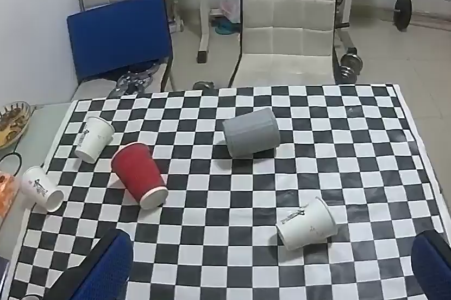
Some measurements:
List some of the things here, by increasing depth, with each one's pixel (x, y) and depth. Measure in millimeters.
white paper cup: [315, 222]; 541 mm
white paper cup: [35, 183]; 569 mm
red paper cup: [133, 164]; 596 mm
gray cup: [246, 135]; 660 mm
white paper cup: [97, 132]; 674 mm

